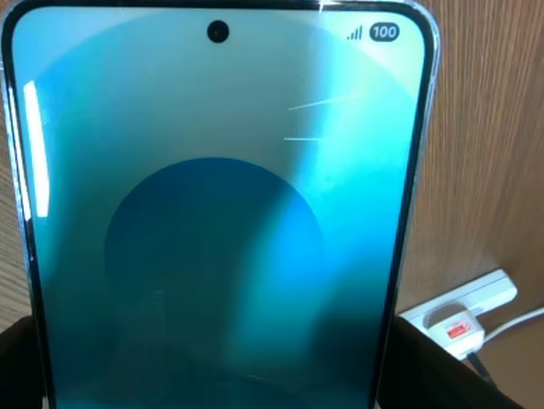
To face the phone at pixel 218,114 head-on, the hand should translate 0.1 centimeters to the right and 4.9 centimeters up.
